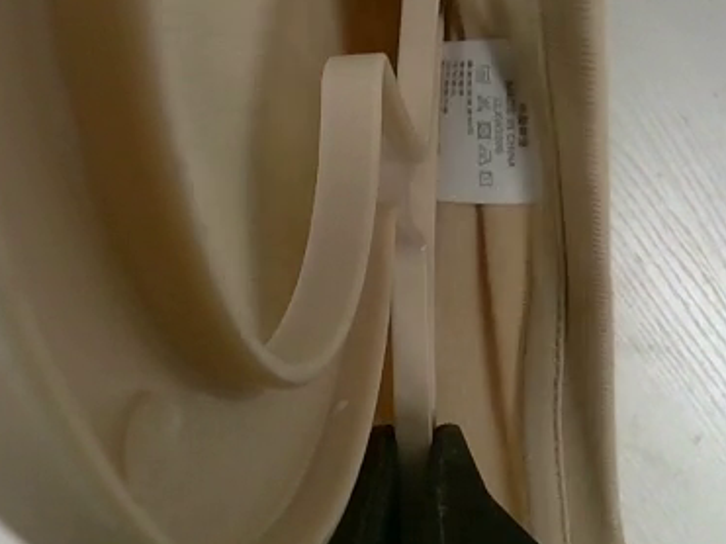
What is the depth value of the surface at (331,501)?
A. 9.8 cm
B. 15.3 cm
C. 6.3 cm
A

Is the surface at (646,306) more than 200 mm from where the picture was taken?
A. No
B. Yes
B

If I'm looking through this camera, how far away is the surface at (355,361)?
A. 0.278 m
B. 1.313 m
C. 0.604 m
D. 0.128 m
D

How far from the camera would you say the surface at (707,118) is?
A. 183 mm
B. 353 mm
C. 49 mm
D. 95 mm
B

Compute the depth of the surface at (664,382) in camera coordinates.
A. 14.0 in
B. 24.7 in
A

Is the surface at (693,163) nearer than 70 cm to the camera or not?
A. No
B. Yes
B

